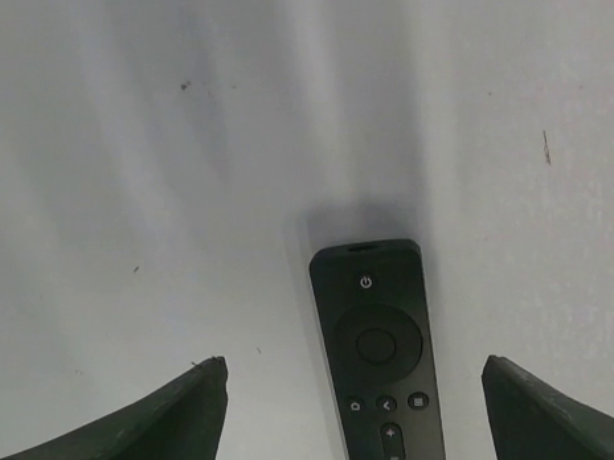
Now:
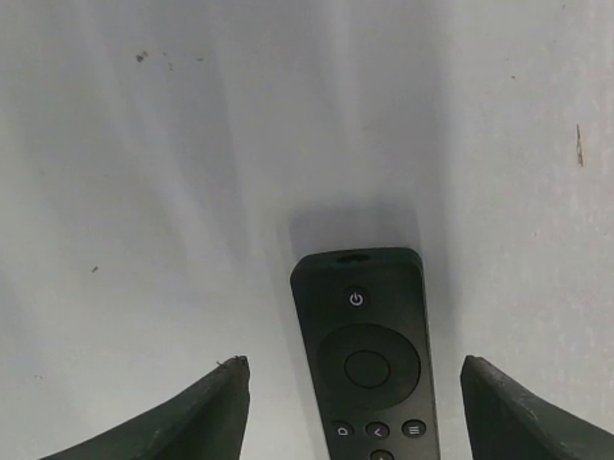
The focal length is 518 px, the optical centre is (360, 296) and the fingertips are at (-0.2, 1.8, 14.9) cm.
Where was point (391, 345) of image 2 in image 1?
[397, 323]
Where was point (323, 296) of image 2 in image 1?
[337, 281]
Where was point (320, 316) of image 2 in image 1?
[334, 299]
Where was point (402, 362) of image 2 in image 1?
[407, 339]
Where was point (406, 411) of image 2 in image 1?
[411, 384]
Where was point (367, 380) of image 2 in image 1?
[376, 356]
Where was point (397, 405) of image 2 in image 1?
[403, 379]
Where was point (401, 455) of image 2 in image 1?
[408, 427]
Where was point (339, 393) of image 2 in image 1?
[351, 370]
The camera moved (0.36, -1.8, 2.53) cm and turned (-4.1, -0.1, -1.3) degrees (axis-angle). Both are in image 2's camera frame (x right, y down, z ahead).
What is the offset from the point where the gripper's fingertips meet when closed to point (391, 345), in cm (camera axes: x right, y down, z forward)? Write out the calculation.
In image 1: (397, 323)
Lens distortion: small
Corrected for the turn = (397, 323) rotated by (4.1, 0.1, 1.3) degrees = (398, 287)
Shift in y = 287 - 345 = -58 px
Pixels from centre = 287 - 296 = -9 px
Depth = (focal length * move down - pixels from centre * move ahead) / shift = (518 * (-1.8) - (-9) * 2.53) / (-58) = (-932.4 - (-22.77)) / (-58) = -909.63 / (-58) = 15.7 cm
Right of the camera = (x - centre x) * depth / focal length = (391 - 360) * 15.7 / 518 = 0.9 cm
Down from the camera = (y - centre y) * depth / focal length = (345 - 296) * 15.7 / 518 = 1.5 cm
Offset = (right, down, depth) - fingertips = (0.9, 1.5, 15.7) - (-0.2, 1.8, 14.9) = (1.1, -0.3, 0.8) cm
Between the fingers? maybe
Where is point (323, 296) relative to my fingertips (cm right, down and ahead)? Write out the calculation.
In image 1: (337, 281)
Lens distortion: small
Corrected for the turn = (337, 281) rotated by (4.1, 0.1, 1.3) degrees = (339, 243)
Shift in y = 243 - 296 = -53 px
Pixels from centre = 243 - 296 = -53 px
Depth = (focal length * move down - pixels from centre * move ahead) / shift = (518 * (-1.8) - (-53) * 2.53) / (-53) = (-932.4 - (-134.09)) / (-53) = -798.31 / (-53) = 15.1 cm
Right of the camera = (x - centre x) * depth / focal length = (323 - 360) * 15.1 / 518 = -1.1 cm
Down from the camera = (y - centre y) * depth / focal length = (296 - 296) * 15.1 / 518 = 0.0 cm
Offset = (right, down, depth) - fingertips = (-1.1, 0.0, 15.1) - (-0.2, 1.8, 14.9) = (-0.9, -1.8, 0.2) cm
Between the fingers? maybe
